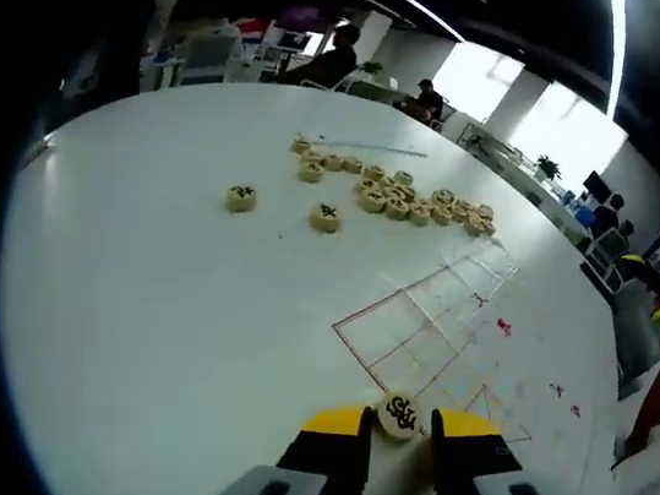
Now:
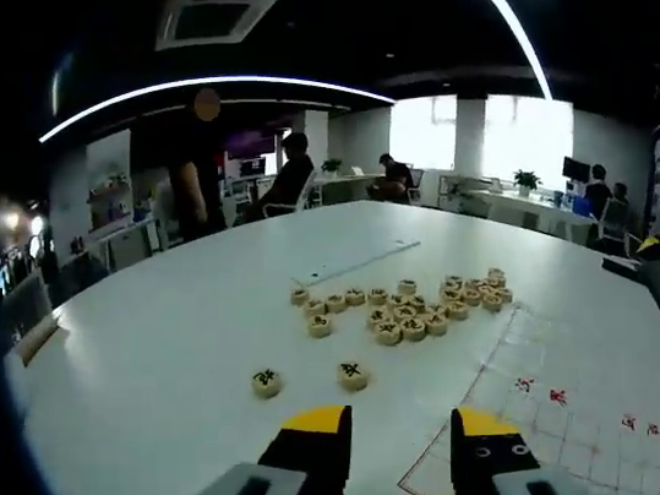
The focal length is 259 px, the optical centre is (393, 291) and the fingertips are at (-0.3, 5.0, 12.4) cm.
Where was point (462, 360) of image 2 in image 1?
[430, 253]
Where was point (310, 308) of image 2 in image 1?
[308, 156]
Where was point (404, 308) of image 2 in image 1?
[395, 189]
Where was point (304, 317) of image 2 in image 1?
[299, 162]
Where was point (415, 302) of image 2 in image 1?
[407, 190]
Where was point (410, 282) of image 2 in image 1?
[408, 175]
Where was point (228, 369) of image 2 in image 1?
[210, 180]
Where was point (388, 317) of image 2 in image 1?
[378, 189]
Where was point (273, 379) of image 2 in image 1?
[251, 195]
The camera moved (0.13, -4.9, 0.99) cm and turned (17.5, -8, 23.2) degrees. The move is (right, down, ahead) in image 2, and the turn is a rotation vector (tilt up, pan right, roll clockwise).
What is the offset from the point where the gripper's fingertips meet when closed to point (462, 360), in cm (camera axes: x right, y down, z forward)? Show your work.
Same point in image 1: (430, 253)
Lens distortion: too large to triangulate
Estimated depth ~ 23.8 cm
Right of the camera ~ 6.6 cm
Down from the camera ~ 6.7 cm
Offset = (right, down, depth) - fingertips = (6.6, 6.7, 23.8) - (-0.3, 5.0, 12.4) = (6.9, 1.7, 11.4) cm
Would closing now pinch that exact spot? no
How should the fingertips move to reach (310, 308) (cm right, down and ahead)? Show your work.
Same point in image 1: (308, 156)
Lens distortion: too large to triangulate
Estimated depth ~ 29.6 cm
Right of the camera ~ -9.9 cm
Down from the camera ~ 2.0 cm
Offset = (right, down, depth) - fingertips = (-9.9, 2.0, 29.6) - (-0.3, 5.0, 12.4) = (-9.6, -3.0, 17.2) cm
Would closing now pinch that exact spot? no
